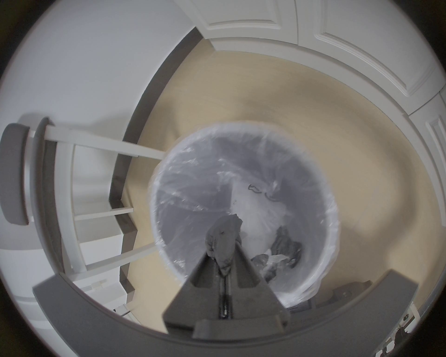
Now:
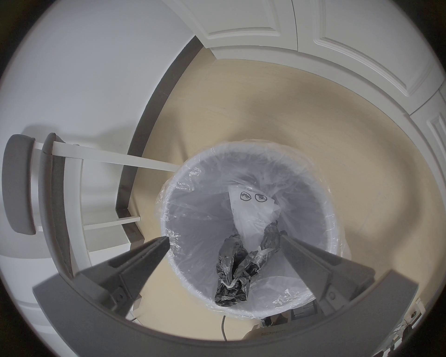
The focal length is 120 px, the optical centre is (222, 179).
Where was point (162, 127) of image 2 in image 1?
[158, 116]
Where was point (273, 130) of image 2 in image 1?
[269, 122]
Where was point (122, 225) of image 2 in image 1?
[115, 216]
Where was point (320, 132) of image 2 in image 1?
[317, 126]
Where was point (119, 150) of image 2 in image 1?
[114, 137]
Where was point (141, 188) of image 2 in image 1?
[135, 178]
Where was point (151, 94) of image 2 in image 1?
[148, 83]
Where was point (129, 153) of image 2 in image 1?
[123, 140]
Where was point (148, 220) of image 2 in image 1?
[141, 211]
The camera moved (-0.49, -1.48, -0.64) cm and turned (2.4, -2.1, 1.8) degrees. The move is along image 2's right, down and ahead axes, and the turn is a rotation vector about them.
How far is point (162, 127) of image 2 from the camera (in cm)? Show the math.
In image 1: (158, 116)
Lens distortion: too large to triangulate
Estimated depth ~ 57.3 cm
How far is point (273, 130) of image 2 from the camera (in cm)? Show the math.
In image 1: (269, 122)
Lens distortion: too large to triangulate
Estimated depth ~ 33.6 cm
